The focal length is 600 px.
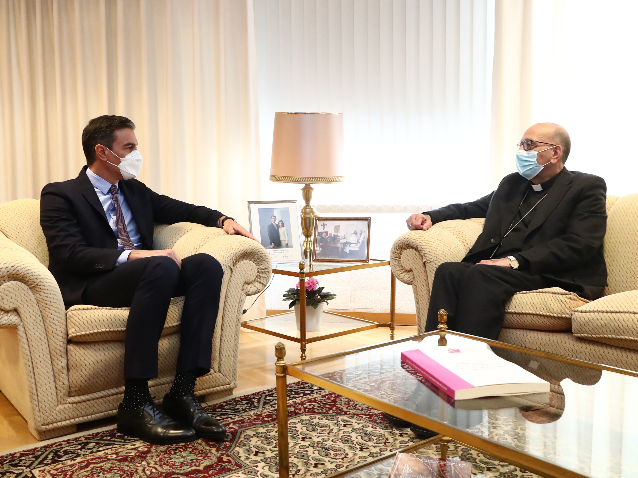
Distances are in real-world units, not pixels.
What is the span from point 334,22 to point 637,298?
2.61 meters

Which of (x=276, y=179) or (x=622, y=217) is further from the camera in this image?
(x=276, y=179)

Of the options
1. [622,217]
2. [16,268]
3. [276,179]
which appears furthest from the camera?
[276,179]

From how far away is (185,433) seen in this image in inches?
79.9

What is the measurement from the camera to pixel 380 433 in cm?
207

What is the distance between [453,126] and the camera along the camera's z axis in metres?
3.77

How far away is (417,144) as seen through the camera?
3835mm

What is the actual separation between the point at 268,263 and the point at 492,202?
107 centimetres

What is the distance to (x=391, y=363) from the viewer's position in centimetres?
163

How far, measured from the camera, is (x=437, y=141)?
381 cm

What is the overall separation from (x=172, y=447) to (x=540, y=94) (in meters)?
2.76

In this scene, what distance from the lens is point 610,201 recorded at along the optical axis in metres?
2.69

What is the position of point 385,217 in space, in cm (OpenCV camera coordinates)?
(44, -14, 400)

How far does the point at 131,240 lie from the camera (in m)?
2.61

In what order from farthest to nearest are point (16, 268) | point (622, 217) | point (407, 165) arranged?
point (407, 165) > point (622, 217) > point (16, 268)

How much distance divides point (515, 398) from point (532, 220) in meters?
1.35

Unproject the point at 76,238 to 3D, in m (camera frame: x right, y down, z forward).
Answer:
(-0.95, 0.00, 2.31)

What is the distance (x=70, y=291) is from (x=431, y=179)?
93.2 inches

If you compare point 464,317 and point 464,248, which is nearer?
point 464,317

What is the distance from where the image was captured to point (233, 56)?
384cm

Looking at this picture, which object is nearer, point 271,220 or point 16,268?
point 16,268

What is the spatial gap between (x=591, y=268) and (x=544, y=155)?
528mm

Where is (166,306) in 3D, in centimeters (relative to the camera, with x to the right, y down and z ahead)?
(-56, 25, 217)
